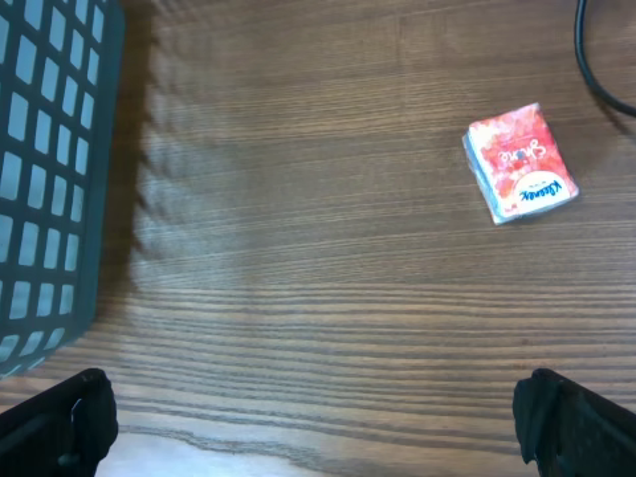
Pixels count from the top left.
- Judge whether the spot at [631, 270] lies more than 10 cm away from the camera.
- Yes.
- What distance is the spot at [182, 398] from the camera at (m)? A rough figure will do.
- 0.34 m.
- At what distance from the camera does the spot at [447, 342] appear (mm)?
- 314 mm.
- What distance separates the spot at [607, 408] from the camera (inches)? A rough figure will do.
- 3 in.
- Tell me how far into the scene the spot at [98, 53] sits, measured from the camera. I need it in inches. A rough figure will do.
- 13 in.
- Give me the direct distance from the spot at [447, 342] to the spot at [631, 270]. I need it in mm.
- 140 mm.
